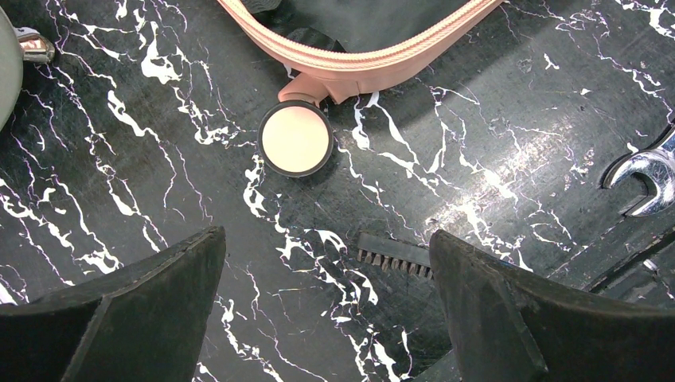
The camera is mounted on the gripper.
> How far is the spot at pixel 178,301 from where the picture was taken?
106 mm
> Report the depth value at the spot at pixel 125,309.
78 mm
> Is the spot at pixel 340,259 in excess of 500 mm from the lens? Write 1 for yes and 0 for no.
0
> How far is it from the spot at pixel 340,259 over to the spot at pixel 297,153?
102 mm
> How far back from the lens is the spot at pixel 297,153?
245 mm
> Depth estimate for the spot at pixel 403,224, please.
287 mm
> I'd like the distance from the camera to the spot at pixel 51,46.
310 mm
